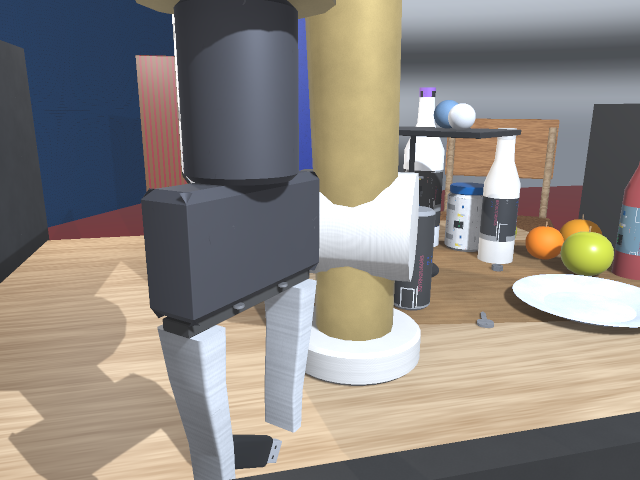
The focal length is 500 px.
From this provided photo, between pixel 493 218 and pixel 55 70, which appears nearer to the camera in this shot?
pixel 493 218

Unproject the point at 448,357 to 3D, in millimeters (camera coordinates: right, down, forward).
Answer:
(140, 128, 543)

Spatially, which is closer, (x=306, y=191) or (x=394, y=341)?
(x=306, y=191)

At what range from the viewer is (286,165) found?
214mm

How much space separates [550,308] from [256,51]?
1.955 feet

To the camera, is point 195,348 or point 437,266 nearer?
point 195,348

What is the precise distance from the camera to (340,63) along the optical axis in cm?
41.2

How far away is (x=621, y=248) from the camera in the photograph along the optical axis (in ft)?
2.641

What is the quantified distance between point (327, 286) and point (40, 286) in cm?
49.8

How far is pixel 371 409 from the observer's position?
0.448 m

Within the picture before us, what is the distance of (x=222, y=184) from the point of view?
0.681ft

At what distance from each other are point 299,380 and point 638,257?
0.726 metres

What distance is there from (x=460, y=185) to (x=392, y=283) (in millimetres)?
495

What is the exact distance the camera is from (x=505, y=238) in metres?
0.864

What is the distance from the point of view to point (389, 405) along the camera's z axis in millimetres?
454

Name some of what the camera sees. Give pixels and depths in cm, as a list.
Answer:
- bottle [500,205]: 85.1 cm
- USB stick [255,450]: 26.1 cm

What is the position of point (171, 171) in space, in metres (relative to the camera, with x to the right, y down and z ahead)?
(-0.764, -0.353, 2.573)

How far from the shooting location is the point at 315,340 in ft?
1.650
